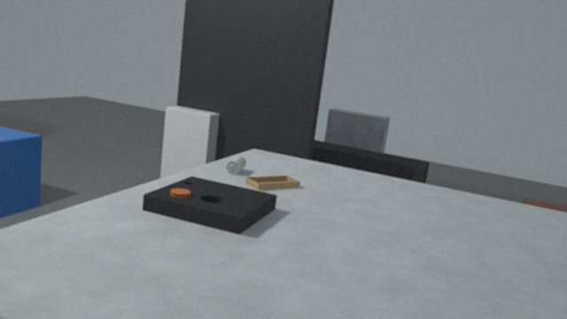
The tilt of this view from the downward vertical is 78 degrees.
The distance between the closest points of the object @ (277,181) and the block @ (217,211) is 10.3 centimeters.
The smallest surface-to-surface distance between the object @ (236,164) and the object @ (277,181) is 6.3 centimeters.
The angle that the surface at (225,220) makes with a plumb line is 0 degrees.
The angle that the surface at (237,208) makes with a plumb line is 90 degrees.
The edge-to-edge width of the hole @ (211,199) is 4.2 centimeters.
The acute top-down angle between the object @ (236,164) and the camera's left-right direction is 79 degrees.
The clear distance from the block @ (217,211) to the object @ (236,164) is 18.1 centimeters.
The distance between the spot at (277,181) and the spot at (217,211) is 36.8 centimeters.
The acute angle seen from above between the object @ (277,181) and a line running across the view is 35 degrees.
